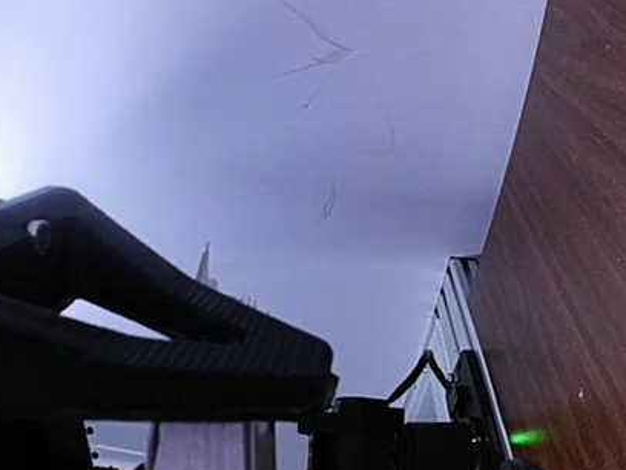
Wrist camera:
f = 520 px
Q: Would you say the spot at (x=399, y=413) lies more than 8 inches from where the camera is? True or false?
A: True.
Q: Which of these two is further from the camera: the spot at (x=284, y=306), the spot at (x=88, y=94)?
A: spot at (x=284, y=306)
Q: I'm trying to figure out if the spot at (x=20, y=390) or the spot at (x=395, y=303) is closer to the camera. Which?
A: spot at (x=20, y=390)
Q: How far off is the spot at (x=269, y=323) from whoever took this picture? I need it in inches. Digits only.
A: 3.6
